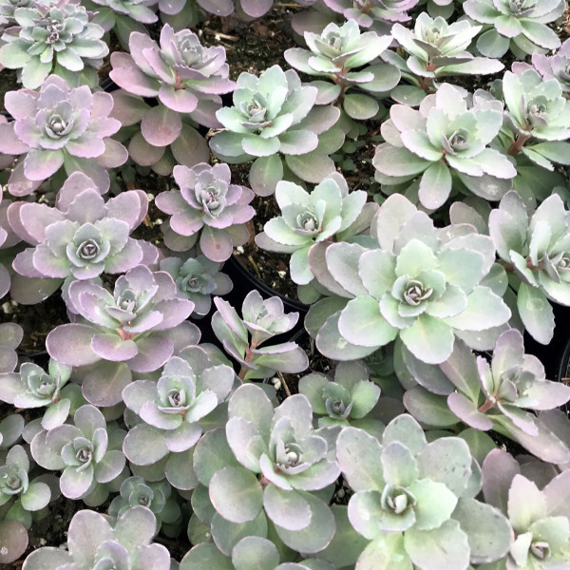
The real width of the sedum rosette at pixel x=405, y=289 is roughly 2.7 inches.
